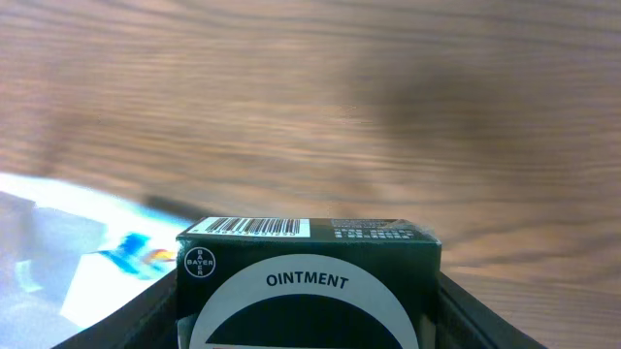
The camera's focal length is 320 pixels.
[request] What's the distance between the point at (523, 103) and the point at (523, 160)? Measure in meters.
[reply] Looks like 0.048 m.
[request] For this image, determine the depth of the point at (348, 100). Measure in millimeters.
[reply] 278 mm from the camera.
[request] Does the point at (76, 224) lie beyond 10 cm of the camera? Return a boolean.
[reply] true
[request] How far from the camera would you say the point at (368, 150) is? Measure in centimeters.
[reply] I'd estimate 27.2 cm.
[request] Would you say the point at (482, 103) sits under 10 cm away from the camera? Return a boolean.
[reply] false
